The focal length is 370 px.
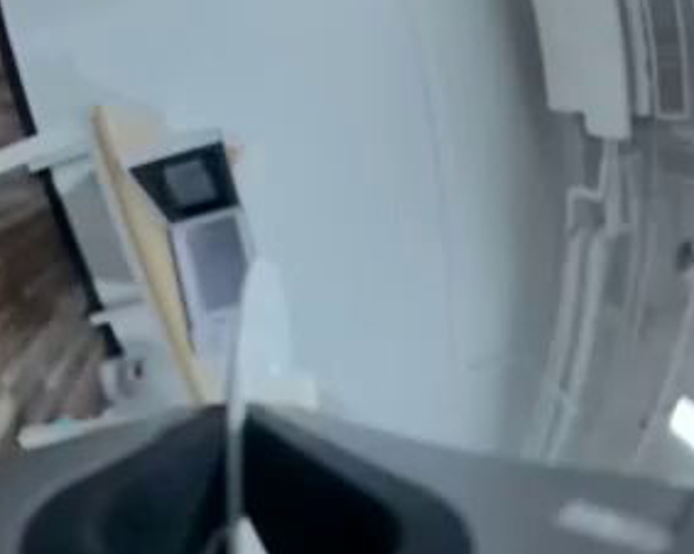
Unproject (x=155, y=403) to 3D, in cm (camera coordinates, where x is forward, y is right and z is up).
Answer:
(181.3, -99.8, -72.9)

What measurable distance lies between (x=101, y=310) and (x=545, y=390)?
2.945 meters

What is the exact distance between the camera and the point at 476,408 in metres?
2.981

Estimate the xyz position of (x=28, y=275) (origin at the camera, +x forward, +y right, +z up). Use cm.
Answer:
(115.4, -128.6, -3.9)

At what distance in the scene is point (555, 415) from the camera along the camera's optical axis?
8.691ft

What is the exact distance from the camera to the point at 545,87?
83.44 inches

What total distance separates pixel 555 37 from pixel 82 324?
284.9cm

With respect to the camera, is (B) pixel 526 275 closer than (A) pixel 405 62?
No

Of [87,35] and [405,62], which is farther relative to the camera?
[405,62]

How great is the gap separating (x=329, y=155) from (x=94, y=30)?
4.250 feet

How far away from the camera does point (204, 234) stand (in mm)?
1037

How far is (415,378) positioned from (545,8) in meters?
2.314

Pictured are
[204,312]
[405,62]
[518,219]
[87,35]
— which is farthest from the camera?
[518,219]

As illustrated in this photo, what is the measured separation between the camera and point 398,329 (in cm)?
236.9

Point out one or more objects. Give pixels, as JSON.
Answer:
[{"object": "plate", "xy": [248, 344]}]

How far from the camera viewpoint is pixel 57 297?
53.45 inches

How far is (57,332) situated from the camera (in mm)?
1303

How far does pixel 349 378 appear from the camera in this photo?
2387 millimetres
